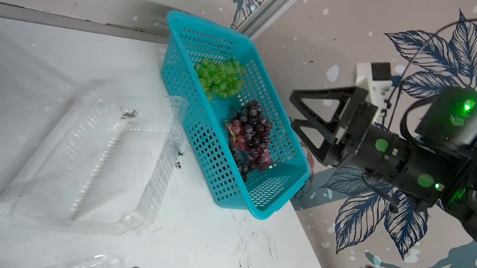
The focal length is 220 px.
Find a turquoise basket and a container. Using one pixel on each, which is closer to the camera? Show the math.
Turquoise basket: pixel (200, 38), depth ≈ 43.6 cm
Container: pixel (93, 181), depth ≈ 28.5 cm
Compare the depths: 28.5 < 43.6
Closer to the camera: container
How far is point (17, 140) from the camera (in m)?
0.244
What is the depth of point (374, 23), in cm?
46.7
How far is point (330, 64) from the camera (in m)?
0.531
